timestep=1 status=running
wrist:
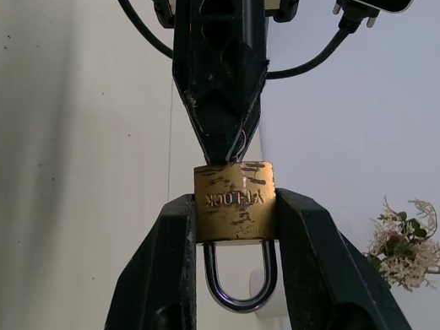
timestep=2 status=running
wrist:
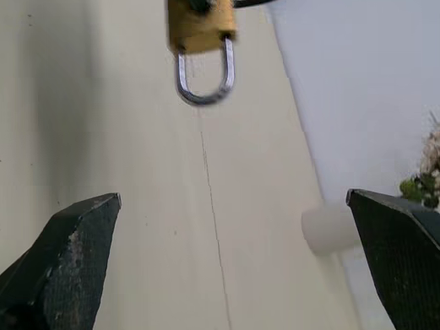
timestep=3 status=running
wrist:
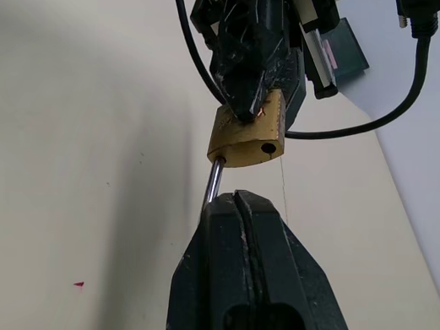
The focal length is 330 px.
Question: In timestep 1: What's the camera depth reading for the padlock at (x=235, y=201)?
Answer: 93 mm

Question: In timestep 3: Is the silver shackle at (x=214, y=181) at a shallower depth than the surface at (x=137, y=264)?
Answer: yes

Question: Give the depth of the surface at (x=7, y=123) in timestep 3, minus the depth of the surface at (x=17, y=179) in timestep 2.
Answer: 35 mm

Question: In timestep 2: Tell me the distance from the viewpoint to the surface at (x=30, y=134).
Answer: 196 mm

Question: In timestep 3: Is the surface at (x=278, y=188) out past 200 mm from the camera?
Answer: yes

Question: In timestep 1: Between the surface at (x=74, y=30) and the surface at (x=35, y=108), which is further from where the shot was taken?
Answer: the surface at (x=74, y=30)

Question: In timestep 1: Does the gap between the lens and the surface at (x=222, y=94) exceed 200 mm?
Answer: no

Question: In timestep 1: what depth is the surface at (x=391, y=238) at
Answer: 571 mm

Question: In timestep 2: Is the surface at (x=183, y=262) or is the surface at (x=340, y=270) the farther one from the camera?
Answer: the surface at (x=340, y=270)

